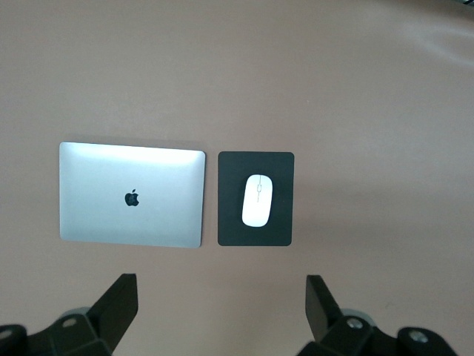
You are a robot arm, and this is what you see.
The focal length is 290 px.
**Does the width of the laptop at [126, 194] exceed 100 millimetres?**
Yes.

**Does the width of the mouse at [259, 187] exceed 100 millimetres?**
No.

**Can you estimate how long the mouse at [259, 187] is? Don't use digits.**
One hundred eleven millimetres.

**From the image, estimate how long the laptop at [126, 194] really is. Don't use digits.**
Three hundred two millimetres.

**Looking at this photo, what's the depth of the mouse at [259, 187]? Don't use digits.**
Six hundred two millimetres.

